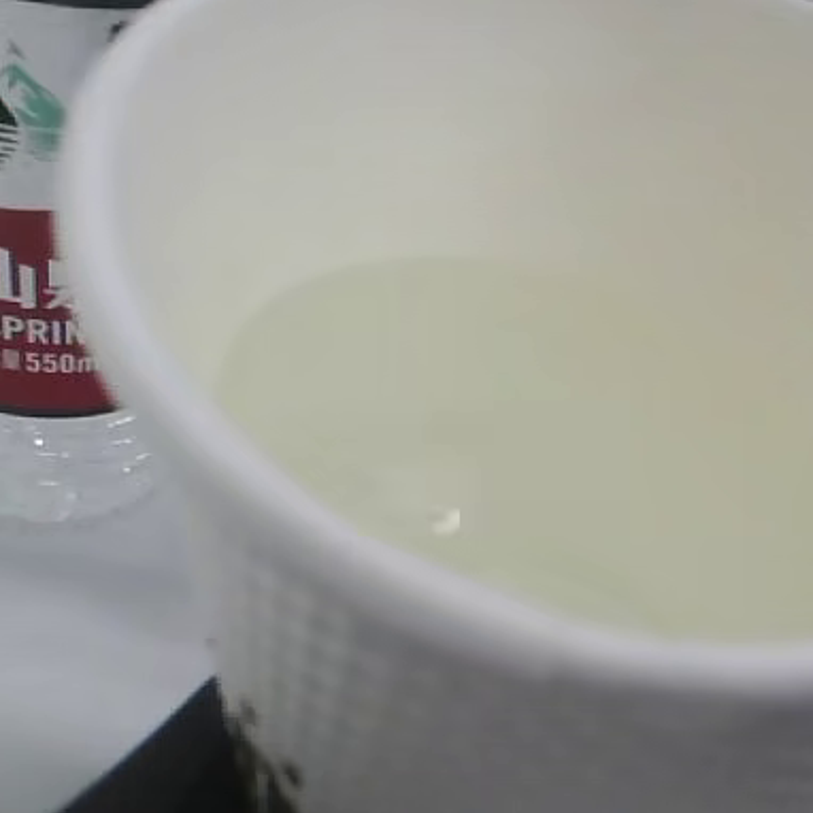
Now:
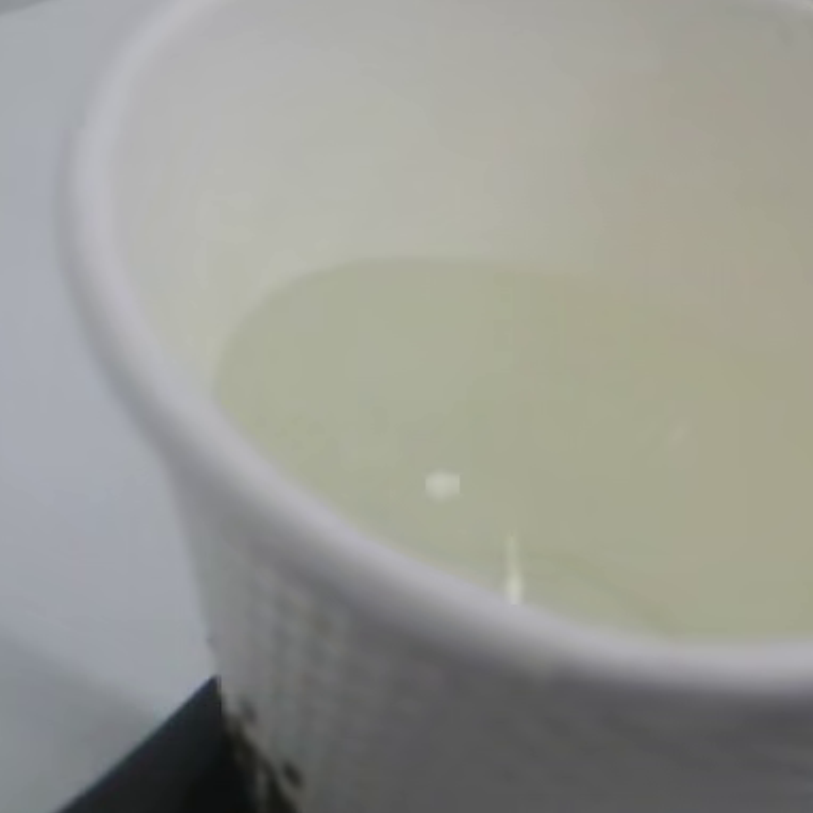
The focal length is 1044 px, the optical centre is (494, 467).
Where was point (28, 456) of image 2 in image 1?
out of view
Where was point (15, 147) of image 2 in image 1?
out of view
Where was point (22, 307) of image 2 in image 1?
out of view
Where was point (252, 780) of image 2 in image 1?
on the gripper
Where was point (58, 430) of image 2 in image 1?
out of view
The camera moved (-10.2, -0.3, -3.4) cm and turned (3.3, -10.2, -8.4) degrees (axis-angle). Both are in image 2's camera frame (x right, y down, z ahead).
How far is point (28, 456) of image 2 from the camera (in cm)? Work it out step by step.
In image 1: out of view, so can't triangulate
Estimated depth ≈ 27.8 cm
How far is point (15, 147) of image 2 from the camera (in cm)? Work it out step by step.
In image 1: out of view, so can't triangulate
Estimated depth ≈ 39.9 cm
